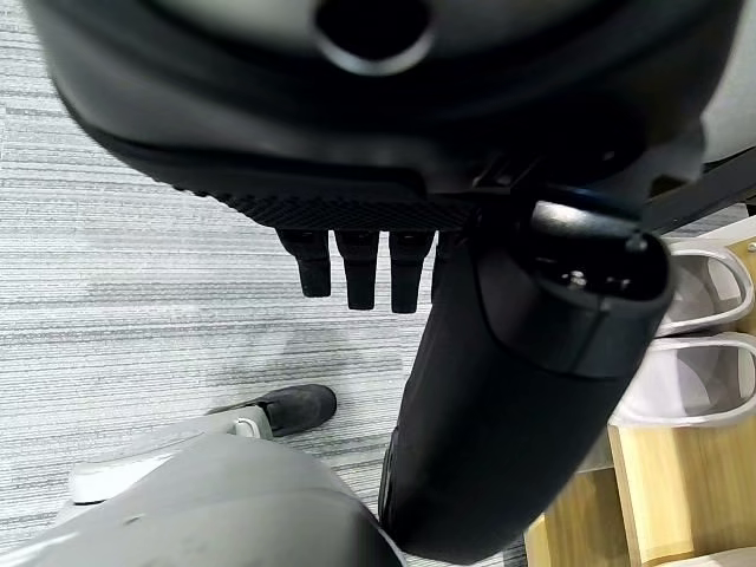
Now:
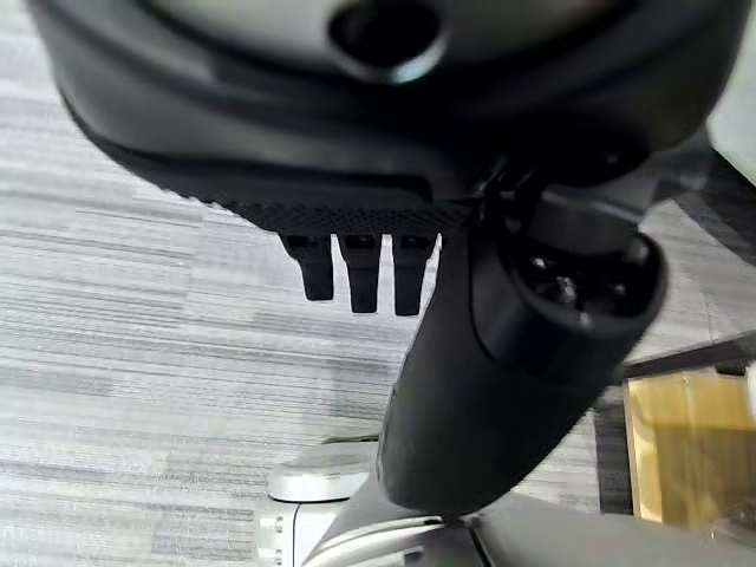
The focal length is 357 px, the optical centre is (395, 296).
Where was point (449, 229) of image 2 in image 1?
on the gripper
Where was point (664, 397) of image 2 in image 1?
hidden
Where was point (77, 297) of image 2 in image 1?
out of view
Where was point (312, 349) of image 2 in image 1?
[166, 318]
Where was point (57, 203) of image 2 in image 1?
out of view
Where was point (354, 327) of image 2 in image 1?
[215, 288]
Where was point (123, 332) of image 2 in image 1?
out of view
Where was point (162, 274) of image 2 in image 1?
out of view
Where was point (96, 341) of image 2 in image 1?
out of view
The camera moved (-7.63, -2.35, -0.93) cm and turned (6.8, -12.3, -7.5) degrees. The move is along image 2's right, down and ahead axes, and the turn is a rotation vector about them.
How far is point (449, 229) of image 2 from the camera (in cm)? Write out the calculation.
Same point in image 1: it moves with the camera, so can't triangulate
Depth ≈ 7.1 cm
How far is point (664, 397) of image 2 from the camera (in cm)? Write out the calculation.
Same point in image 1: hidden, so can't triangulate
Depth ≈ 47.8 cm
